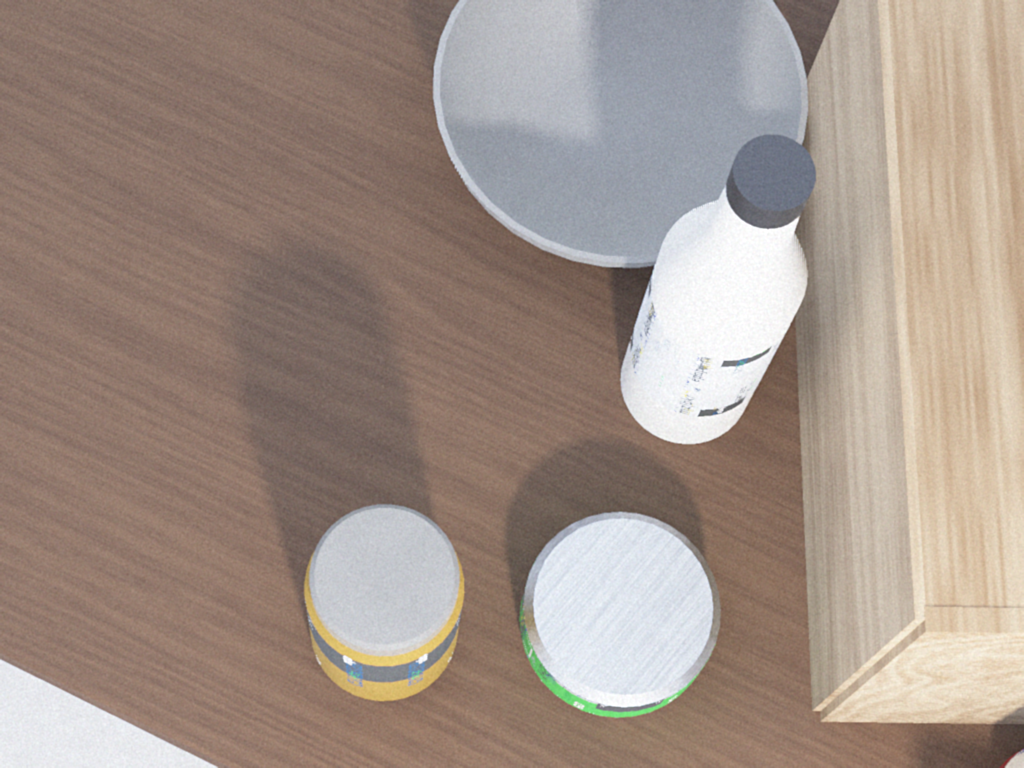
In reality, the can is 0.08m wide.
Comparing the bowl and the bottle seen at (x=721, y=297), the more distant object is the bowl.
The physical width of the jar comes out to 0.06m.
